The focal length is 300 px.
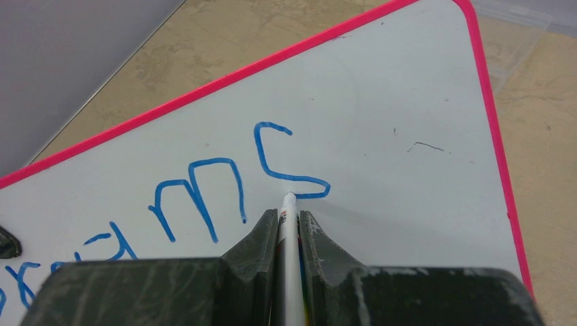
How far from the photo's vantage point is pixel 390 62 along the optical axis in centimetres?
15.8

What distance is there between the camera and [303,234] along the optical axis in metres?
0.109

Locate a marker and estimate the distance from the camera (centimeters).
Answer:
(291,235), 11.4 centimeters

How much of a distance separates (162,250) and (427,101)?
18.5 cm

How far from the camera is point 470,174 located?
17.9 cm

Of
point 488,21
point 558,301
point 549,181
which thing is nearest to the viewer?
point 558,301

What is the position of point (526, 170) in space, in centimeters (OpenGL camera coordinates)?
(25.2, -0.4, -31.6)

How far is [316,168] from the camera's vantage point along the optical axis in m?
0.176

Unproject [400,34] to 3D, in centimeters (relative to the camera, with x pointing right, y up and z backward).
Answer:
(5.6, 7.0, -15.4)

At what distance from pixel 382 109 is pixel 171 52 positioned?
1.723 feet

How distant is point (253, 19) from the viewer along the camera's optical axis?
0.544 meters

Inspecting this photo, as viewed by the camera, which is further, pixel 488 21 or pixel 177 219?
pixel 488 21

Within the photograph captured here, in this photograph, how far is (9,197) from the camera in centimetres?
17.5

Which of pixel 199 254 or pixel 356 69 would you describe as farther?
pixel 199 254

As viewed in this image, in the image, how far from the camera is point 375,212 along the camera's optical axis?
186mm

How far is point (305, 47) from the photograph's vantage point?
0.155 metres

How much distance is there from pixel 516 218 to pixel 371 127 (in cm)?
11.7

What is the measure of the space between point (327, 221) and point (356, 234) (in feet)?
0.070
